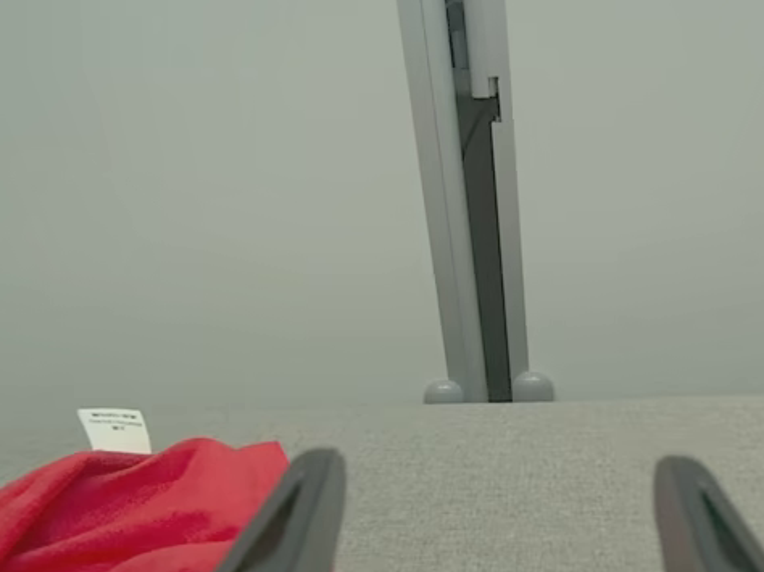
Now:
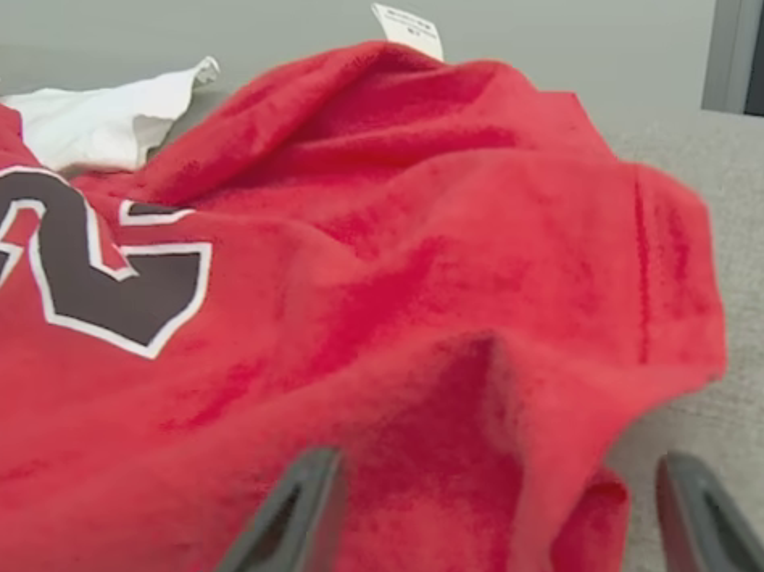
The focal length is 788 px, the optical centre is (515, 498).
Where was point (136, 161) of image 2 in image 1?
out of view
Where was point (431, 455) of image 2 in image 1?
out of view
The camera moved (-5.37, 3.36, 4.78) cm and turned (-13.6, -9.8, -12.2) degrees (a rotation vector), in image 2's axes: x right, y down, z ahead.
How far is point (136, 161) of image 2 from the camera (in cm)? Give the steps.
Match in image 1: out of view, so can't triangulate
Estimated depth: about 26.7 cm
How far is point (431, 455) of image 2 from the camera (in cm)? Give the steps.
Match in image 1: out of view, so can't triangulate
Estimated depth: about 14.6 cm
